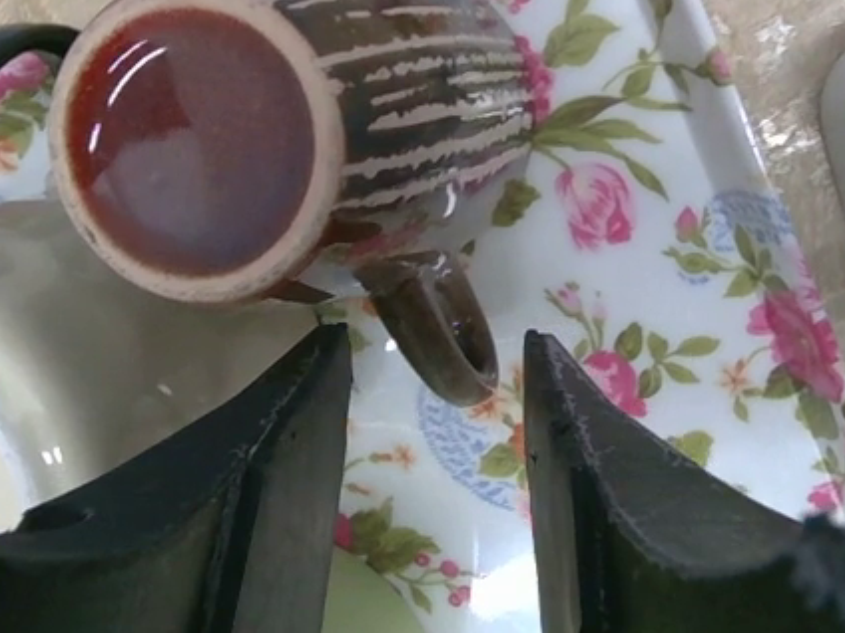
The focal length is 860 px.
Question: Suppose an object were set at the exact midpoint of the brown mug located at (421, 106) and the smooth cream mug located at (22, 317). Would it show up right of the brown mug located at (421, 106) in the image?
A: yes
B: no
Answer: B: no

Question: In a Cartesian frame with y pointing up over the image, would subtracting the y of the brown mug located at (421, 106) from the y of the smooth cream mug located at (22, 317) give a negative or positive number?
A: negative
B: positive
Answer: A: negative

